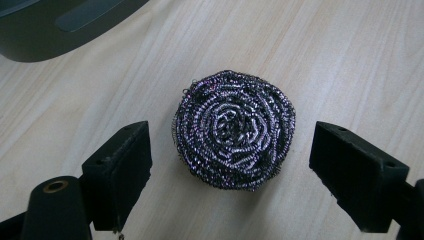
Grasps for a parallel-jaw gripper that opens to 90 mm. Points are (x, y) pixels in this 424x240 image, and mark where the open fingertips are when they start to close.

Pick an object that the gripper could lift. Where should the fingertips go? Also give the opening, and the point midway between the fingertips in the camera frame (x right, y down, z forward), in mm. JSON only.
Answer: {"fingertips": [[172, 92], [285, 176]], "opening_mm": 80, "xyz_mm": [9, 8, 123]}

